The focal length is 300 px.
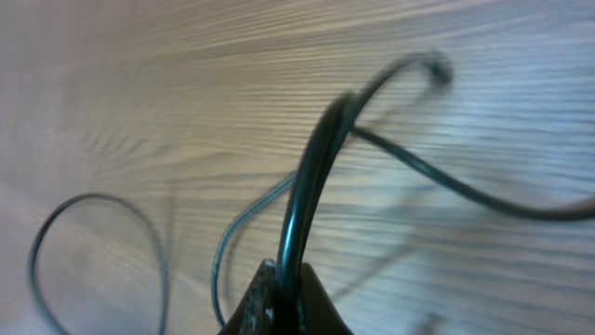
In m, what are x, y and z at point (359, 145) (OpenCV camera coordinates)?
(0.042, -0.013, 0.196)

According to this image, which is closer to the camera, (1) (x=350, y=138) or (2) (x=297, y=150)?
(1) (x=350, y=138)

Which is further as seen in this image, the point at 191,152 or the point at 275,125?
the point at 191,152

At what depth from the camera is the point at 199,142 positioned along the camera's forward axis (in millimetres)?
275

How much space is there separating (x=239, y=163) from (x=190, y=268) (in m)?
0.112

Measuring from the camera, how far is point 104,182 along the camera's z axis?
1.181 ft

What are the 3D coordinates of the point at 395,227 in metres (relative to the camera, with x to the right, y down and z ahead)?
(0.061, 0.037, 0.182)

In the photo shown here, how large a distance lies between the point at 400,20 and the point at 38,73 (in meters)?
0.564

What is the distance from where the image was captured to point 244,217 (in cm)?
24.4

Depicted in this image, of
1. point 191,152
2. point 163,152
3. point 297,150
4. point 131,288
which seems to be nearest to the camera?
point 297,150

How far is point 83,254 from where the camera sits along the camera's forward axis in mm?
383

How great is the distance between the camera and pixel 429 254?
0.563 feet

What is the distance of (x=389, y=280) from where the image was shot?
0.183 metres

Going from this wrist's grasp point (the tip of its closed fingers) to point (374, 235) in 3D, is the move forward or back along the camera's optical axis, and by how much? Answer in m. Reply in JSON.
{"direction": "forward", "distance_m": 0.093}

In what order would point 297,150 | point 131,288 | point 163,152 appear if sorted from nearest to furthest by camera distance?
1. point 297,150
2. point 163,152
3. point 131,288

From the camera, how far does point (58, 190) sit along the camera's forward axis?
0.426m

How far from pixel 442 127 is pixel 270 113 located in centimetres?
12.3

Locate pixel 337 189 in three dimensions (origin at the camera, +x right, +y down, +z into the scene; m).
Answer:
(0.028, 0.016, 0.203)

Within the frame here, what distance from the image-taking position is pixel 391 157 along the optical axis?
185 mm

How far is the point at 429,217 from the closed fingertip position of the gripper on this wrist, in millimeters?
109

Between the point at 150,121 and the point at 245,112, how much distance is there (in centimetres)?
13.1

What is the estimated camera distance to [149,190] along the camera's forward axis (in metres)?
0.312

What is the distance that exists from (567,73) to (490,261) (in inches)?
3.88

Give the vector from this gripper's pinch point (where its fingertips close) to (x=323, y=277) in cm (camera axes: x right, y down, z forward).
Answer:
(1.9, 4.2, 11.1)

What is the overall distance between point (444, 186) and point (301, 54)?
0.133 m

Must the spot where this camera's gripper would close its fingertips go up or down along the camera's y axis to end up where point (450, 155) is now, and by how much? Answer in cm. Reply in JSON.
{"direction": "up", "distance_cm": 4.0}

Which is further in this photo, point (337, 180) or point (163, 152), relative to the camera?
point (163, 152)
